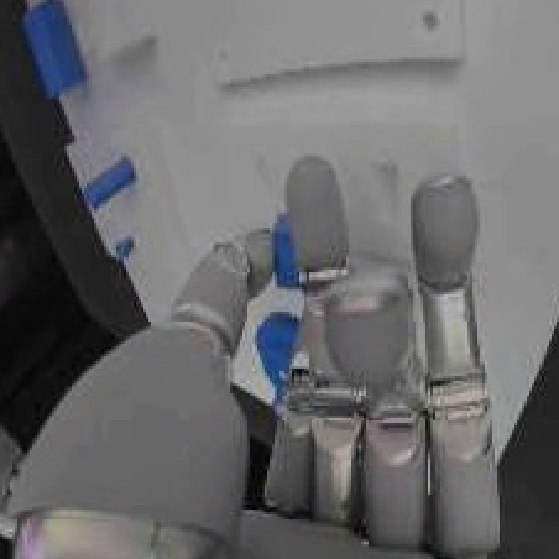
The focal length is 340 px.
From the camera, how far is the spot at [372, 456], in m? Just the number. 0.081
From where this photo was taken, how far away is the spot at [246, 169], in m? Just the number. 0.177
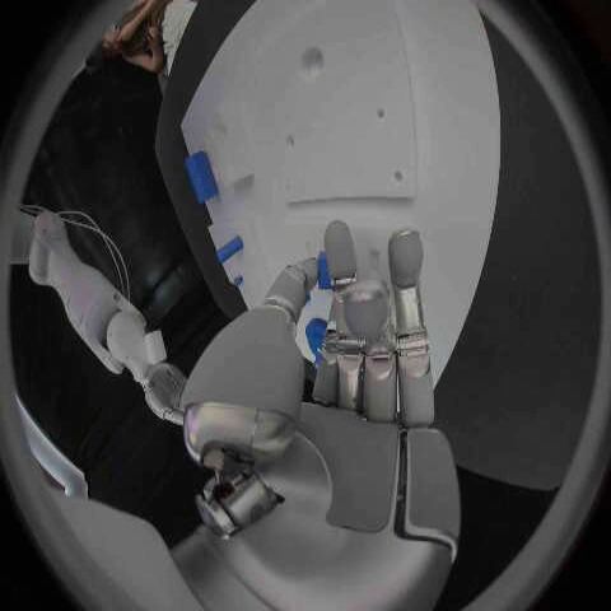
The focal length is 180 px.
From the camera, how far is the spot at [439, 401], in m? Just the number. 0.167
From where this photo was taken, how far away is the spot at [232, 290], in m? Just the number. 0.422
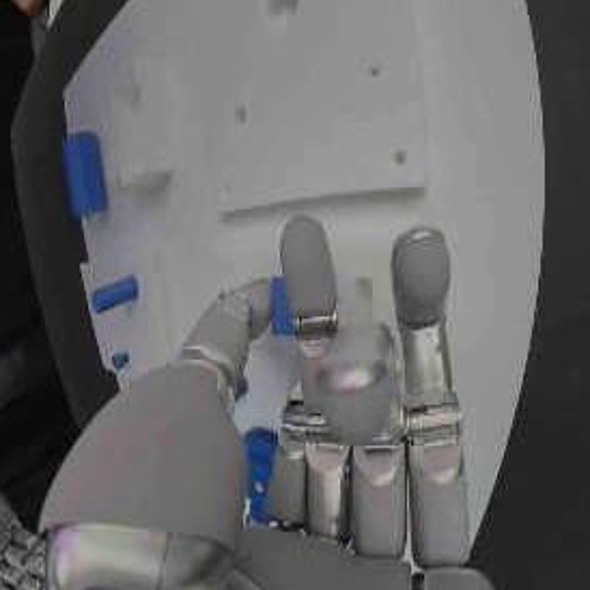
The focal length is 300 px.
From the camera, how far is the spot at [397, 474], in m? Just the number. 0.075
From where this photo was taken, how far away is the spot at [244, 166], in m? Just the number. 0.152
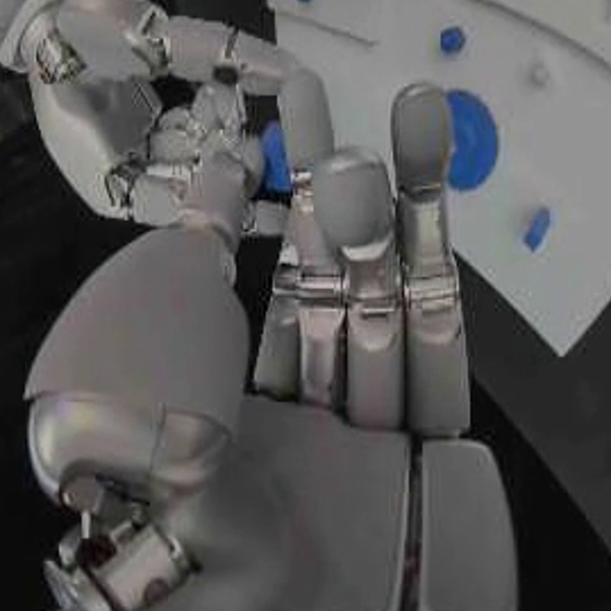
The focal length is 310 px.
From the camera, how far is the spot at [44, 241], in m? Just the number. 0.778
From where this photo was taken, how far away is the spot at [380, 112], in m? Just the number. 0.257
